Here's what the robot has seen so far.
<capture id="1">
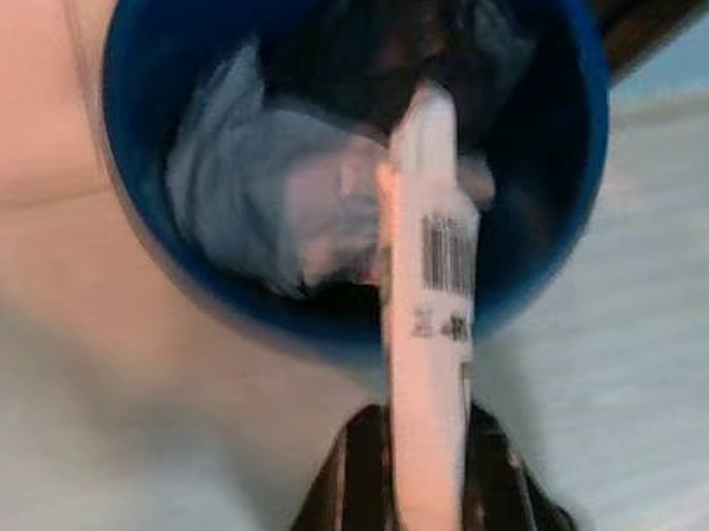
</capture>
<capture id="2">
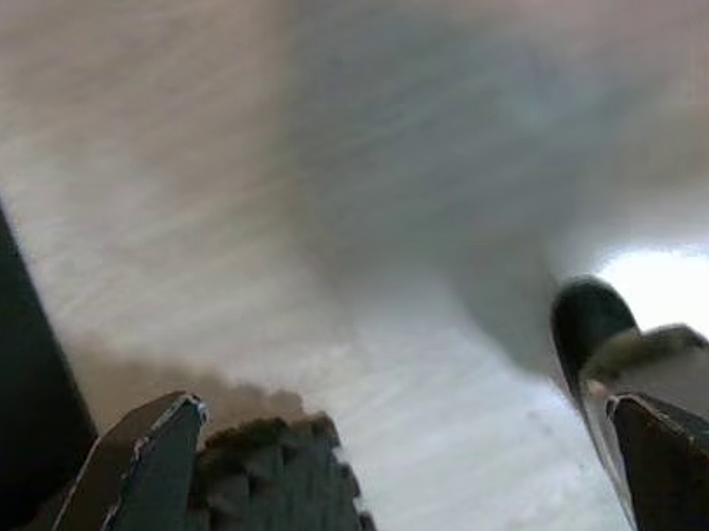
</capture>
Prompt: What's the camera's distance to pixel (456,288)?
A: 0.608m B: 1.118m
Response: A

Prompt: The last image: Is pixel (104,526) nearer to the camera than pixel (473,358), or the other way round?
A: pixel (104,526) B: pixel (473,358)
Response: A

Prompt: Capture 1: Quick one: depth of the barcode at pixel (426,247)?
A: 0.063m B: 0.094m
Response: B

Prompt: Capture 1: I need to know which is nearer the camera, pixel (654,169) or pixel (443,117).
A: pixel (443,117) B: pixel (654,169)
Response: A

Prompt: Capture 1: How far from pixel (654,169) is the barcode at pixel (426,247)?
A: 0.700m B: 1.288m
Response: A

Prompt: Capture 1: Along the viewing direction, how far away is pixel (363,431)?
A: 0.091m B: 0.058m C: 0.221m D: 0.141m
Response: A

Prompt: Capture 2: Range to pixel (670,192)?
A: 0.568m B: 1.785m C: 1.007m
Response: A

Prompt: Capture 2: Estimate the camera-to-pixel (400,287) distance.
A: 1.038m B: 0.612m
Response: B

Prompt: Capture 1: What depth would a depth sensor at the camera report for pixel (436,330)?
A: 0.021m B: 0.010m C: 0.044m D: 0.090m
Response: D

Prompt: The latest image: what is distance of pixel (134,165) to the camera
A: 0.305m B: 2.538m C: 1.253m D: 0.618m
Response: D

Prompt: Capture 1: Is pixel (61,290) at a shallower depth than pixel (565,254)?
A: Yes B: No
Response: B

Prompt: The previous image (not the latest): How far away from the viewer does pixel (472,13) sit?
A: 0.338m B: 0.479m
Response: B

